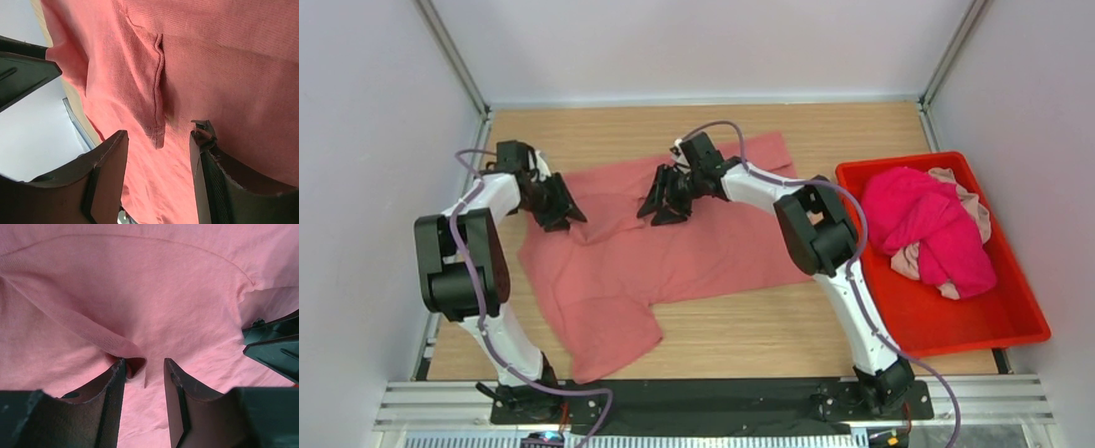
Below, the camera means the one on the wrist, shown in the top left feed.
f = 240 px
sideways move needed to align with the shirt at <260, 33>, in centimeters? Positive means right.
+3.4
